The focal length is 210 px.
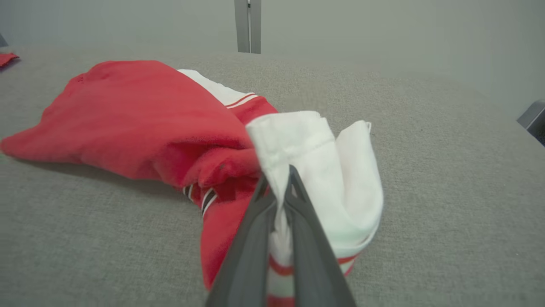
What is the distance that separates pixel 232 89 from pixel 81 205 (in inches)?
7.18

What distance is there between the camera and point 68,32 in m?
0.692

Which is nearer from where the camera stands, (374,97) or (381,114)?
(381,114)

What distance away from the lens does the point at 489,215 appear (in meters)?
0.157

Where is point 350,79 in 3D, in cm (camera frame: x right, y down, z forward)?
(11.6, -11.0, 31.4)

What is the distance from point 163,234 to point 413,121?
0.271 meters

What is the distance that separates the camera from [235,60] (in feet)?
1.114

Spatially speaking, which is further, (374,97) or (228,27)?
(228,27)

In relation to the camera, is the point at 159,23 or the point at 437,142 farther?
the point at 159,23

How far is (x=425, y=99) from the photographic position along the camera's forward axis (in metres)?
0.283

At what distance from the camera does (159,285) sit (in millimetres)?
122

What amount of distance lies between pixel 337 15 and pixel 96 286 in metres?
0.701

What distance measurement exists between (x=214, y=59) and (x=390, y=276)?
1.145 feet

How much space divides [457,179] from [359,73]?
0.705ft

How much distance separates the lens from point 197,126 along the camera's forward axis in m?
0.137

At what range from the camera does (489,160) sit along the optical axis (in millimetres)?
202

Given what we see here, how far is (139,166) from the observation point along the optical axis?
0.440 ft

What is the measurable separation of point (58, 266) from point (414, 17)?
2.618 feet

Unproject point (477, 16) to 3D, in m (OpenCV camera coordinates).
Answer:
(0.540, -0.360, 0.526)

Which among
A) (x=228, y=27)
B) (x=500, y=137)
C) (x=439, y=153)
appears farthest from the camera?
(x=228, y=27)

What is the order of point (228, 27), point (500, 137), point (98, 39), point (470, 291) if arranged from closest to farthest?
point (470, 291), point (500, 137), point (228, 27), point (98, 39)

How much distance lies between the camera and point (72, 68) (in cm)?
29.6

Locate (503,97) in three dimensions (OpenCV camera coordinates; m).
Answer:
(0.756, -0.181, 0.656)
